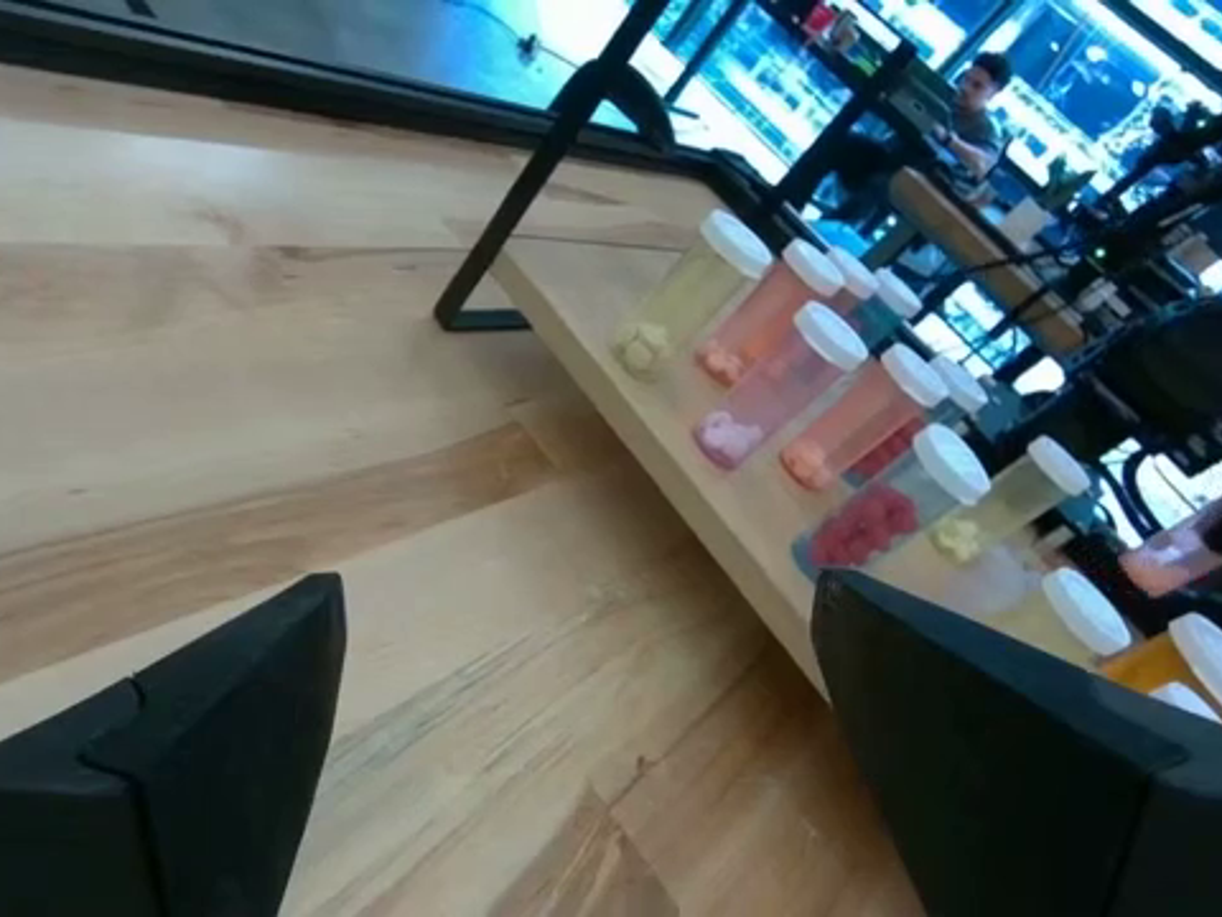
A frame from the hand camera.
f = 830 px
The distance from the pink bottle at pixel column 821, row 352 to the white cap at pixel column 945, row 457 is 50 millimetres.
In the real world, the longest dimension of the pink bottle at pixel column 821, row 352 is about 64 millimetres.
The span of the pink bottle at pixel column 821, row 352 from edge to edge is 22 millimetres.
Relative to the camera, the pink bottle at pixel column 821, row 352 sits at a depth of 267 millimetres.
